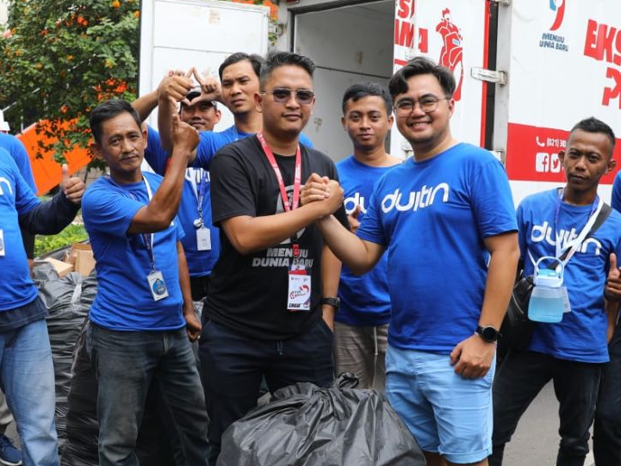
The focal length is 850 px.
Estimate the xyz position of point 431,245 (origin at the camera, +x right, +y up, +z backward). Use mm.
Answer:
(398, -43, -2826)

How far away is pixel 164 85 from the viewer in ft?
10.5

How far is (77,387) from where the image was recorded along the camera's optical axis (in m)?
3.73

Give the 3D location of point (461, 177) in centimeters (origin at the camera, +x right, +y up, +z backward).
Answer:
(49, 18, -279)

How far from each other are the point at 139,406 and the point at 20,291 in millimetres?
669

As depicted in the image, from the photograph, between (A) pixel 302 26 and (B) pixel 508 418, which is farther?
(A) pixel 302 26

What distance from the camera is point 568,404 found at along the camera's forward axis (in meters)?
3.58

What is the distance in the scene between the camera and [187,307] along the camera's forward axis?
380 centimetres

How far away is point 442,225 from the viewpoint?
280cm

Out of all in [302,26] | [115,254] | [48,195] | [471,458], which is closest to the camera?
[471,458]

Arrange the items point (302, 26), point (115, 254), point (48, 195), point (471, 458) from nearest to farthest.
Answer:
point (471, 458) < point (115, 254) < point (302, 26) < point (48, 195)

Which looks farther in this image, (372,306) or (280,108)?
(372,306)

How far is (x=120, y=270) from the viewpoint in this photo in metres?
3.40

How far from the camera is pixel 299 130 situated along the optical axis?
3.09 m

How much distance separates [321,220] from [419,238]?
33 centimetres

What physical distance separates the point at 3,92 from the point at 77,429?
27.5ft

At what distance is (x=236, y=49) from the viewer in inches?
248

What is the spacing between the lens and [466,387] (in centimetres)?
279

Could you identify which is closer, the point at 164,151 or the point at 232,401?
the point at 232,401

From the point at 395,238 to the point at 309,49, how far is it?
12.6 feet

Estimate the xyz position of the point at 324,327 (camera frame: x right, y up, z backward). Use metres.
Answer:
(0.05, -0.36, -3.26)

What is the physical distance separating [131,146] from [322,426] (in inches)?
55.5

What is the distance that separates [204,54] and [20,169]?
234 cm
